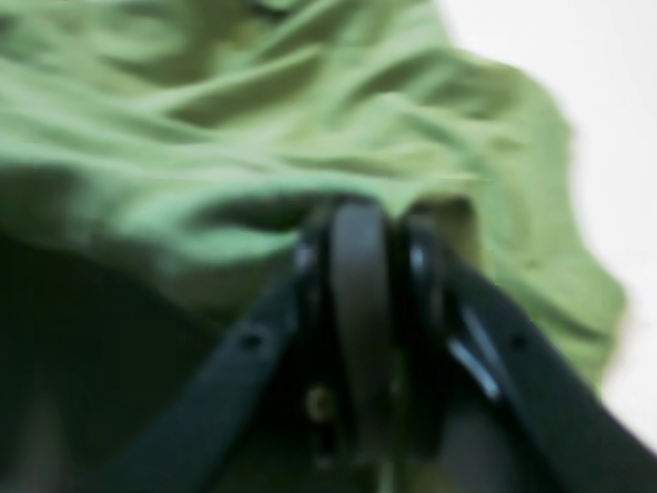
In the real scene, pixel (245, 456) and pixel (248, 432) are separated by 3 mm, point to point.
Pixel (245, 456) is at a depth of 69 mm.
The depth at pixel (629, 177) is 331 mm.
For pixel (451, 290) versus pixel (622, 74), the deeper object is pixel (622, 74).
Pixel (451, 290) and pixel (630, 110) are 332 mm apart.
From the lens, pixel (630, 110) is about 364 mm away.
